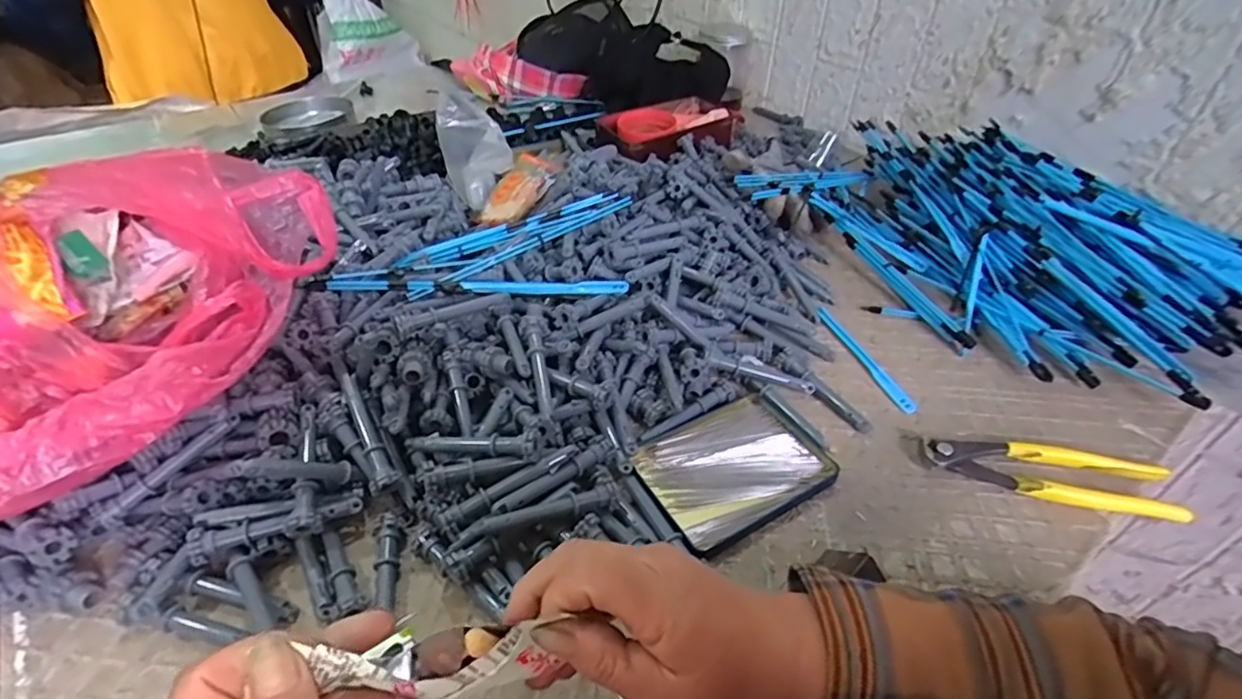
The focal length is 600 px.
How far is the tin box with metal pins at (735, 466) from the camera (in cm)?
43.9
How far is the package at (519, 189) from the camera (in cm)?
64.9
